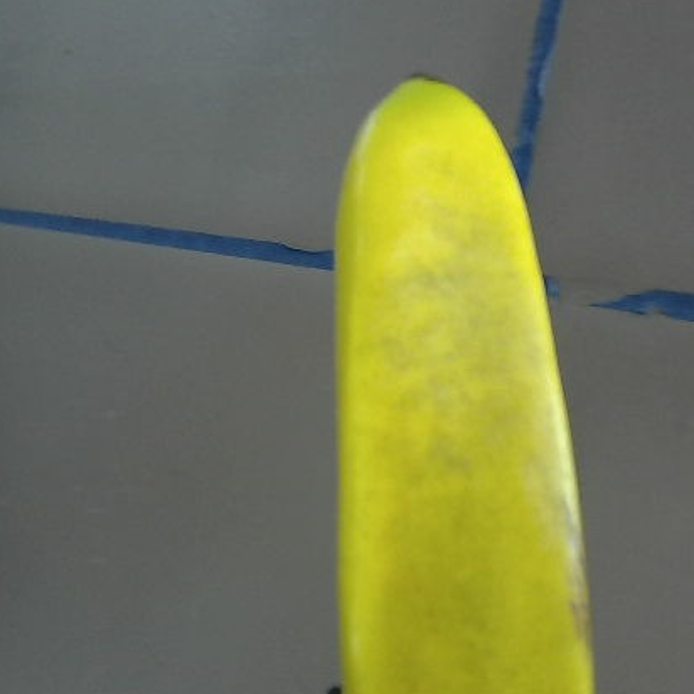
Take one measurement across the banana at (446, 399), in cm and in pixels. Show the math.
Actual span ~ 3.6 cm
Opposite edges: (338, 403), (561, 396)
Span in the image = sqrt((561 - 338)**2 + (403 - 396)**2) = 223 px
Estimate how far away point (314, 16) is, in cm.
39.6
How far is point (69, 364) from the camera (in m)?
0.43
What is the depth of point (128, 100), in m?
0.46
